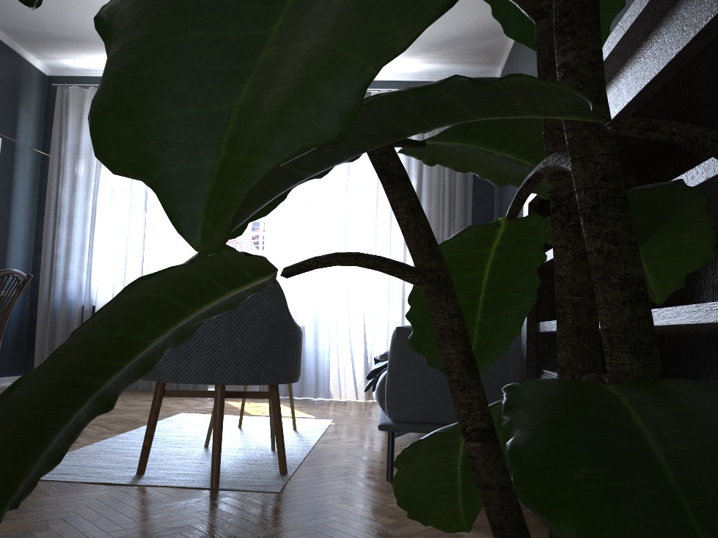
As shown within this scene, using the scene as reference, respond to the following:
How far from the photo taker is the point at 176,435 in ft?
11.0

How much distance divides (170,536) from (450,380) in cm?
162

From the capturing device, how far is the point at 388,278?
572cm

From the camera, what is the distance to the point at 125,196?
234 inches

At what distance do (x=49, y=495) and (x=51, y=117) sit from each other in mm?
5103

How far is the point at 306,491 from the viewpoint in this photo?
2245 mm

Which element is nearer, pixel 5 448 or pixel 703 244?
pixel 5 448

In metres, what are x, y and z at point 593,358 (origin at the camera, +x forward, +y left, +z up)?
(0.27, -0.10, -0.04)

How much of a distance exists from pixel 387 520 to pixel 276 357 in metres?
0.74

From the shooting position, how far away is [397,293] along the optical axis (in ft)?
18.7

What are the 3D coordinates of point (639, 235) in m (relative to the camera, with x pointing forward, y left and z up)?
(0.37, -0.16, 0.02)

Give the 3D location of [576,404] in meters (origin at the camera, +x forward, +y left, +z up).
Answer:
(0.20, -0.07, -0.04)

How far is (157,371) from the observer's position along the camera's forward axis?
91.2 inches

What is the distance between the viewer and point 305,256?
5.74 m

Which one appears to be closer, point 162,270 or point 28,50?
point 162,270

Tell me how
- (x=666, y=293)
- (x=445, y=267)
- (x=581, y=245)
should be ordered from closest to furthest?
(x=581, y=245)
(x=445, y=267)
(x=666, y=293)

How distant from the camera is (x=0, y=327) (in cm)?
331

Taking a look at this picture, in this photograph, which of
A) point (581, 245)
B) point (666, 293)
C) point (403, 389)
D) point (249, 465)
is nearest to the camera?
point (581, 245)

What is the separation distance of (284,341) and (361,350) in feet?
10.6

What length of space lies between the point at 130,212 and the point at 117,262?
0.47 metres

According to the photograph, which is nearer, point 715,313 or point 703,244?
point 703,244

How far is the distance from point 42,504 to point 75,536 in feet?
1.21

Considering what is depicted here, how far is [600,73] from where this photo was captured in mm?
246
